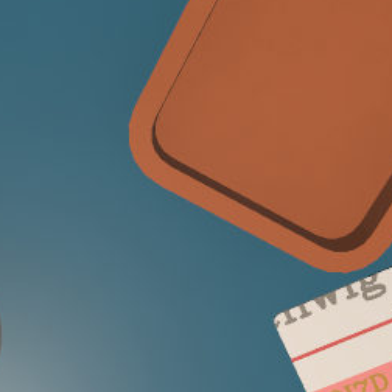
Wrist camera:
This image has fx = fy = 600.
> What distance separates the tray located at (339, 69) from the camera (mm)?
178 millimeters
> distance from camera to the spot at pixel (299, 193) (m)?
0.187 meters
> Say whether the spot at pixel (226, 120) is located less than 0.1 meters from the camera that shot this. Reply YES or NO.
NO
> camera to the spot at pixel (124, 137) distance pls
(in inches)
7.4 inches
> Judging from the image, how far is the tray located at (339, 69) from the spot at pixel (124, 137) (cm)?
6.8 centimeters
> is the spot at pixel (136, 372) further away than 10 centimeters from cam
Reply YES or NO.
YES
